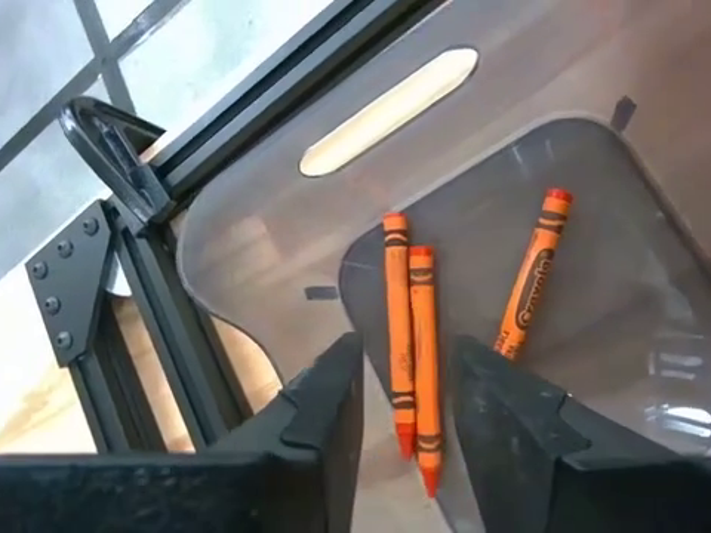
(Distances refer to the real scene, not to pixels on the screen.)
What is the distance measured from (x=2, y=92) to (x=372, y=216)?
1995mm

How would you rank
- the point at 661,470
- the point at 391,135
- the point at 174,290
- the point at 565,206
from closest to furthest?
the point at 661,470 → the point at 565,206 → the point at 391,135 → the point at 174,290

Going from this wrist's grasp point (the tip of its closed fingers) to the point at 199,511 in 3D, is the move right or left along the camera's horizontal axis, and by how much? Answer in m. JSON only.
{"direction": "left", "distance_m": 0.024}

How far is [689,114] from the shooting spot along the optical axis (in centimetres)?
15.5

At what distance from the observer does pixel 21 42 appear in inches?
64.47

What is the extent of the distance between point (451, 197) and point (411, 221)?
0.059ft

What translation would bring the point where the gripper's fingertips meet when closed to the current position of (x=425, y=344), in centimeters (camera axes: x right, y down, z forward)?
(1.4, 0.8, 6.6)

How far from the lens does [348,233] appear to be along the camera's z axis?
0.20 m

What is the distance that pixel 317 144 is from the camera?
207 millimetres

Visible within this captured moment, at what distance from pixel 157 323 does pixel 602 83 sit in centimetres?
20.3

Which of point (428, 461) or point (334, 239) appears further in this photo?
point (334, 239)

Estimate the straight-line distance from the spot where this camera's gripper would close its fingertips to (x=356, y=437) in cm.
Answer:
2.9

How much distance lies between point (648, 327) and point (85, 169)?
1636 mm

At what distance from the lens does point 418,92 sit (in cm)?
19.1

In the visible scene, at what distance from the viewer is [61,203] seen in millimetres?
1505

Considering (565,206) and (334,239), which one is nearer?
(565,206)

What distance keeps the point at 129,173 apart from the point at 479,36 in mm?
159

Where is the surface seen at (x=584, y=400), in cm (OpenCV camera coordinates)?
(7.8, 4.6, 16.2)

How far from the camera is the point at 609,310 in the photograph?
160 millimetres

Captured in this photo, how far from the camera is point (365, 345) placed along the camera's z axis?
0.20 meters

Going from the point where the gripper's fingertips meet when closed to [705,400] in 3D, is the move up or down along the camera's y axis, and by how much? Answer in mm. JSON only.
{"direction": "down", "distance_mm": 22}

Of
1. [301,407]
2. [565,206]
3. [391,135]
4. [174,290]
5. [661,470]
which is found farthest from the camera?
[174,290]

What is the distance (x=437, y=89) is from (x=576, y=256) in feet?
0.27

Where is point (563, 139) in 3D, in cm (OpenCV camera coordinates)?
(7.4, -4.5, 16.9)

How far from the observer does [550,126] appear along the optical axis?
171 mm

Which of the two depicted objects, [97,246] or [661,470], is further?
[97,246]

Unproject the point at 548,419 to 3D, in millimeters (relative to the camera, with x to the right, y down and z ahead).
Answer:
(27, 21, 66)
